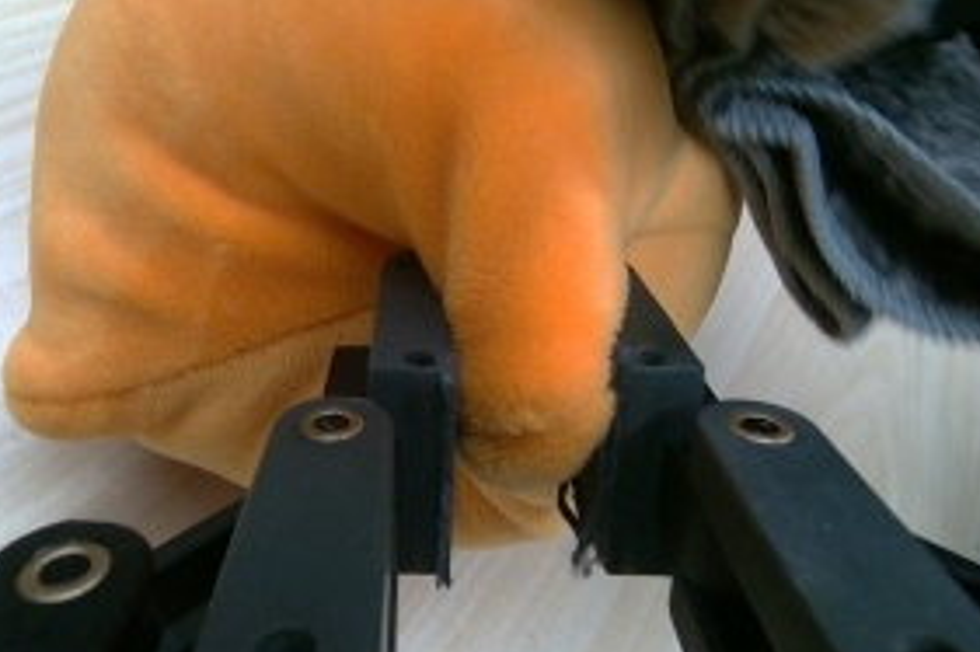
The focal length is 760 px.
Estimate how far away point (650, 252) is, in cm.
10.6
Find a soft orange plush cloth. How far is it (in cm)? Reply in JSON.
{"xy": [357, 81], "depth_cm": 8.2}
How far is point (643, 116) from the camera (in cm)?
8.9
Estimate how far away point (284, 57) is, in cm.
8.4
